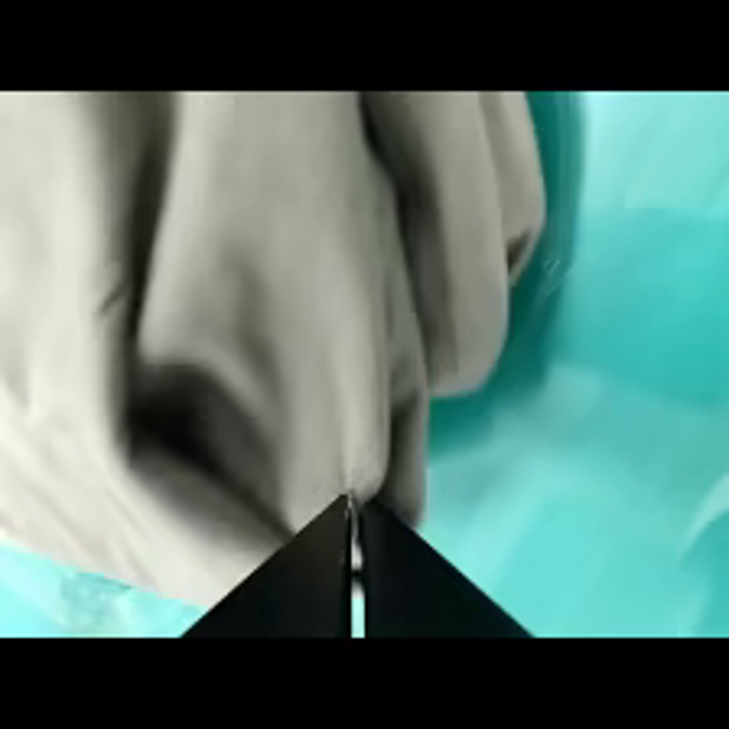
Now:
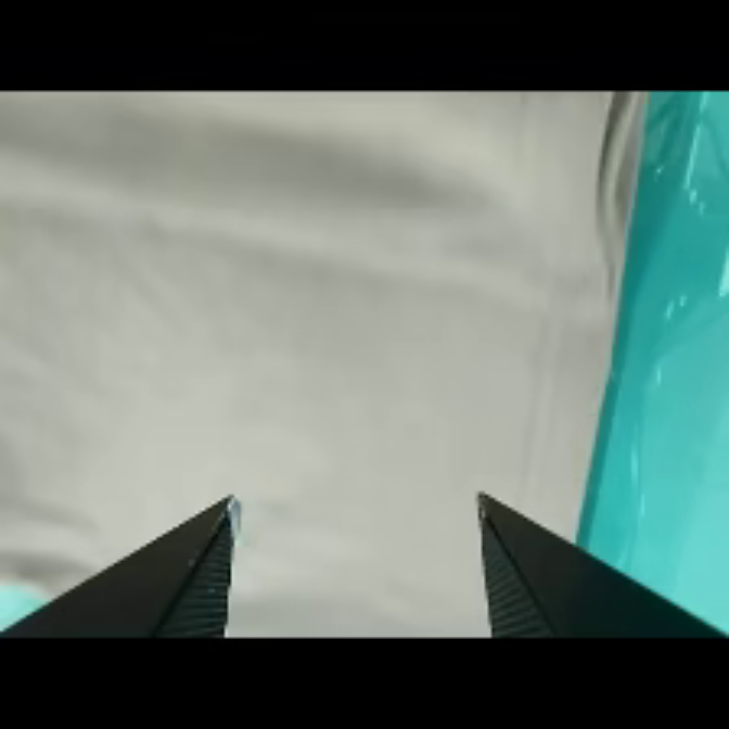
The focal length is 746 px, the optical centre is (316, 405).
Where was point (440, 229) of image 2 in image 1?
out of view
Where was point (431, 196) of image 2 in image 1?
out of view
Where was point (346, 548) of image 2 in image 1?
out of view
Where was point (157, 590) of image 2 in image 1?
on the gripper
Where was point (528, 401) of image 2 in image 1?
out of view
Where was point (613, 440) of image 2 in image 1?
out of view
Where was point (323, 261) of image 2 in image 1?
out of view
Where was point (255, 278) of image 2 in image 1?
out of view
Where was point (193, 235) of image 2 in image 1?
out of view
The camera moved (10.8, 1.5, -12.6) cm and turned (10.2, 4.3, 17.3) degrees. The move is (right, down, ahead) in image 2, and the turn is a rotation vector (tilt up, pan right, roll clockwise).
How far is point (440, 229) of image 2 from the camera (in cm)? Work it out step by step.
In image 1: out of view, so can't triangulate
Depth ≈ 25.9 cm
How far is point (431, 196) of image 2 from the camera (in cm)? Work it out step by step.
In image 1: out of view, so can't triangulate
Depth ≈ 25.5 cm
